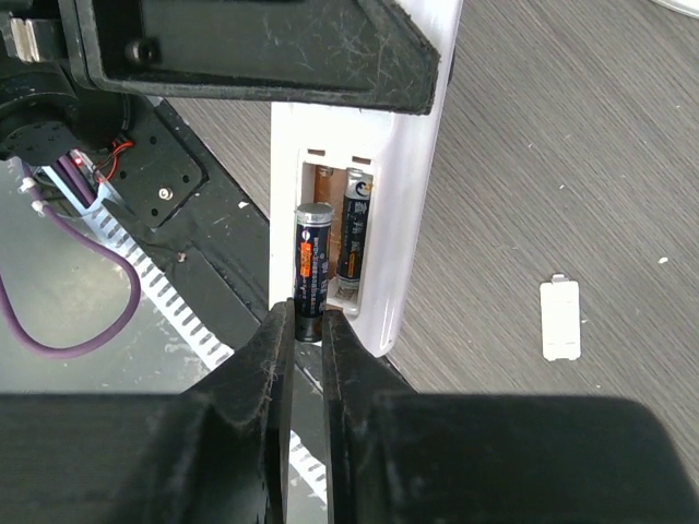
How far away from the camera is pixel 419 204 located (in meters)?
0.14

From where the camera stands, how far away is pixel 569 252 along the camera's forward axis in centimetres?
33.0

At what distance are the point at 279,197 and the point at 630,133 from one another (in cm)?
26.4

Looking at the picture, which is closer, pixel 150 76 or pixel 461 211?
pixel 150 76

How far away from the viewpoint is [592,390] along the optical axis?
346 mm

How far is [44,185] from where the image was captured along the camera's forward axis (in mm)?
391

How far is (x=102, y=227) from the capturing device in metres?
0.39

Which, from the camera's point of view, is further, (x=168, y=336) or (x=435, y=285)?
(x=168, y=336)

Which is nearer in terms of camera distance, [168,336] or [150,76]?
[150,76]

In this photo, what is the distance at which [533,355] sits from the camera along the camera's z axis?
0.35 metres

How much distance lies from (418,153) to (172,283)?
0.31 metres

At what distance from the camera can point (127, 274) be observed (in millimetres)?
392

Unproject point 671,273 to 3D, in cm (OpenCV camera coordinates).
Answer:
(21.0, 0.8, 32.1)

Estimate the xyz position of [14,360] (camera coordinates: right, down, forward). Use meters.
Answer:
(-0.329, 0.097, 0.439)

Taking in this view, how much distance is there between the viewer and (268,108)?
345mm

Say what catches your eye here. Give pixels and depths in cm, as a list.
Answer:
- remote control (415, 164): 13.2 cm
- tabletop (617, 153): 31.2 cm
- loose battery cover (560, 319): 33.9 cm

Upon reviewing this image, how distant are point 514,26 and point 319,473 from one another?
366 millimetres

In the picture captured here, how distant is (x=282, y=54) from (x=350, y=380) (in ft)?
0.25
